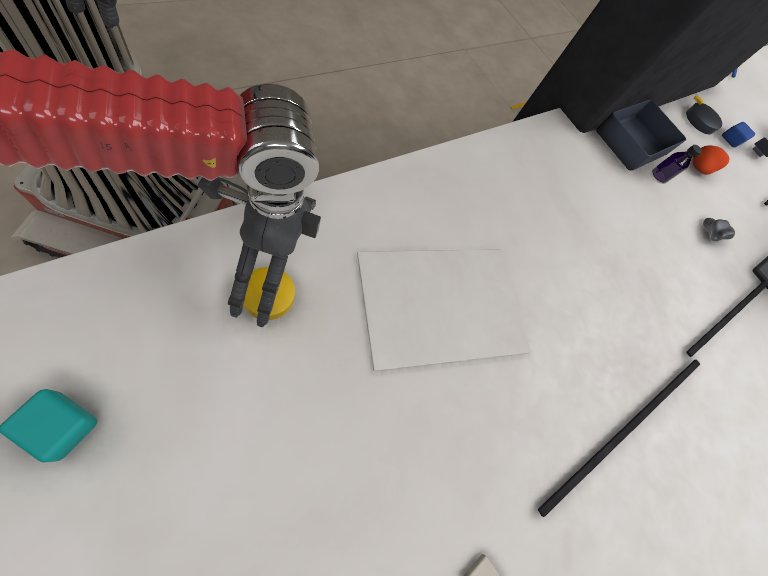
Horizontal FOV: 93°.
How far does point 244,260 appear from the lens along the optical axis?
1.481ft

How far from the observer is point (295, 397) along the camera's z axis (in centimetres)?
50.7

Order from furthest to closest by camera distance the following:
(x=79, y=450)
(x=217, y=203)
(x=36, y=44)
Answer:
(x=217, y=203) → (x=36, y=44) → (x=79, y=450)

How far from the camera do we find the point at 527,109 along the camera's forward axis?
1001 mm

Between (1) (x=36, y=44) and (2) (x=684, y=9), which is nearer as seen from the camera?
(1) (x=36, y=44)

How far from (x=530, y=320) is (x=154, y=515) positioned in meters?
0.610

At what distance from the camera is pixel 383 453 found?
509 millimetres

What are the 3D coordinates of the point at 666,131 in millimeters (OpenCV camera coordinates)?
(730, -404, 948)

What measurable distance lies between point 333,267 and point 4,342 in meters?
0.420

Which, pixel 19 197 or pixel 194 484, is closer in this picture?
pixel 194 484

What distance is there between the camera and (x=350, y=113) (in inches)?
70.77

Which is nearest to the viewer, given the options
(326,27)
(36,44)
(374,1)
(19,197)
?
(36,44)

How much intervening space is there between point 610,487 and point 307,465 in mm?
472

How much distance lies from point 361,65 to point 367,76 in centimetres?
8.0

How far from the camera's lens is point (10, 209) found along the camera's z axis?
1235mm

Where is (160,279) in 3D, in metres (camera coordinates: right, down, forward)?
(-0.317, -0.012, 0.521)

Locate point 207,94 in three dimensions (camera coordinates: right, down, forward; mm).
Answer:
(-141, -155, 294)

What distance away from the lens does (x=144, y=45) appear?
64.40 inches

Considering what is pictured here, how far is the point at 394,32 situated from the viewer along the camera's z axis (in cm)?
212.7

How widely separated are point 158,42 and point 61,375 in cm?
183.1

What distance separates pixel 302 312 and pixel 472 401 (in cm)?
29.6

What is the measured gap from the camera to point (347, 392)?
52.8 centimetres

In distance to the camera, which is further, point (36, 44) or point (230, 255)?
point (36, 44)
